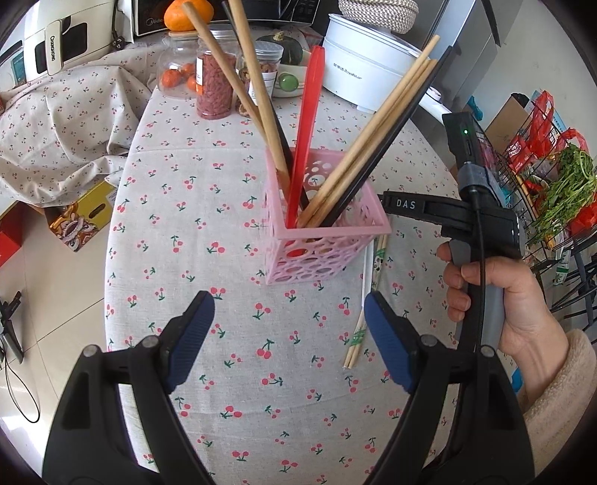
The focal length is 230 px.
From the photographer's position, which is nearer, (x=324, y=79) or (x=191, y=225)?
(x=191, y=225)

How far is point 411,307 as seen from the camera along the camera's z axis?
8.74 inches

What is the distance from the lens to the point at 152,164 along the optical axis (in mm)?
242

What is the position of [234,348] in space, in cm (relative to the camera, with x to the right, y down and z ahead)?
(-4.5, 9.6, 17.2)

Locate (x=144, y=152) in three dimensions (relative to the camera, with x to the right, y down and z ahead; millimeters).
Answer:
(-191, -110, 248)

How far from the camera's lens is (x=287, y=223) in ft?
0.571

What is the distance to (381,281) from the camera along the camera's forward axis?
9.15 inches

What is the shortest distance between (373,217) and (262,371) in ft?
0.492

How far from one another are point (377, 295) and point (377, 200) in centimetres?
7.2

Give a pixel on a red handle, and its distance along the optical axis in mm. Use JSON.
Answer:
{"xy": [306, 142], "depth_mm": 144}

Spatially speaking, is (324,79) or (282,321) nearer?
(282,321)

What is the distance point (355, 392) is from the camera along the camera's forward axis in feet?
0.551

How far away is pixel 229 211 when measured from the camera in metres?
0.237

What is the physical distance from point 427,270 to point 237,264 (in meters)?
0.230

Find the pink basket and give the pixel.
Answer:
[325, 239]

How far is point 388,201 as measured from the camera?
0.571ft

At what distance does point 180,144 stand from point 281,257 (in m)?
0.226

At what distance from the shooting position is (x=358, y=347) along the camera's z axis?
188 millimetres
